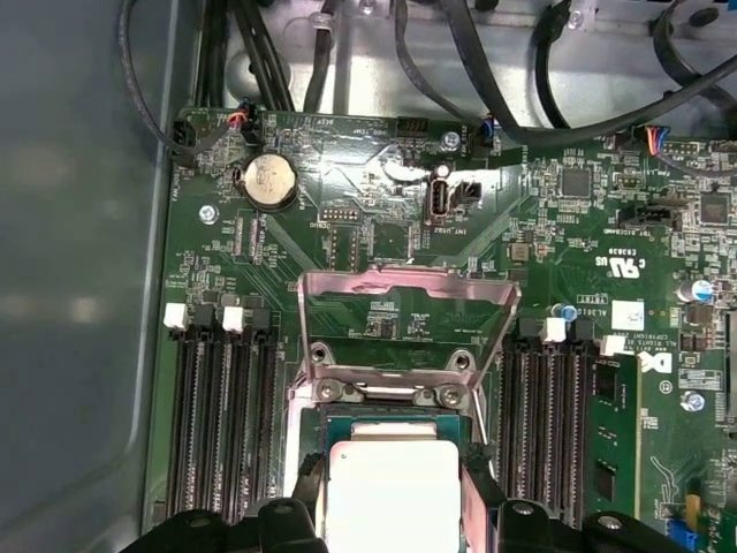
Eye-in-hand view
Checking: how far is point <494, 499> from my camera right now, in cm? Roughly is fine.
12cm
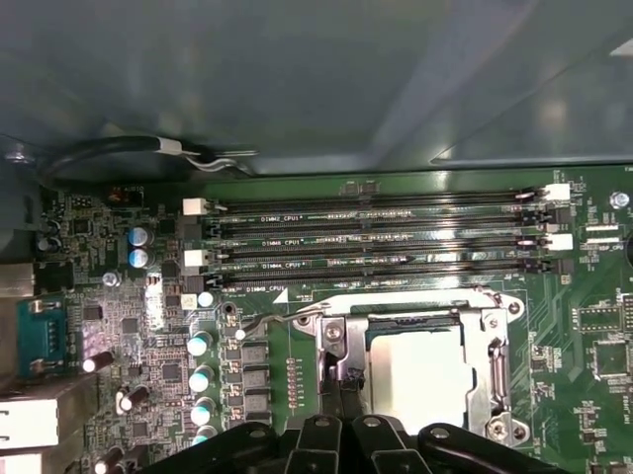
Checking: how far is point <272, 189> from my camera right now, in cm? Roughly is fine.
17cm
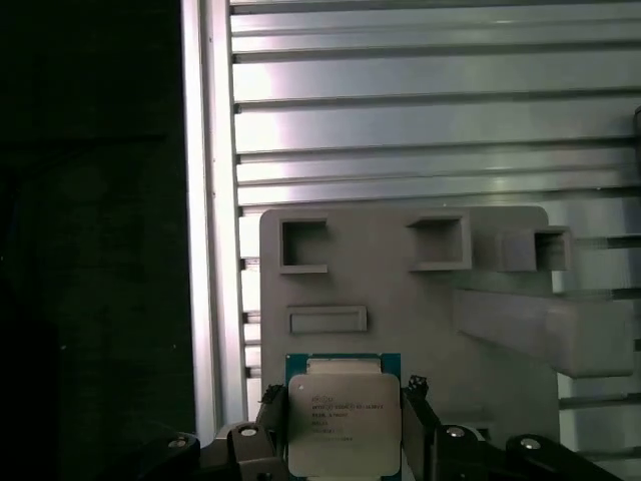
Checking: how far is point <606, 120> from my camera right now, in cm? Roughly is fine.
31cm
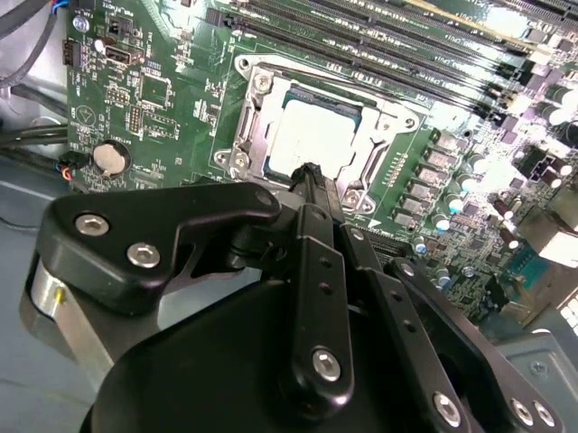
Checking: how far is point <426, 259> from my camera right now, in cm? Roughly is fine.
24cm
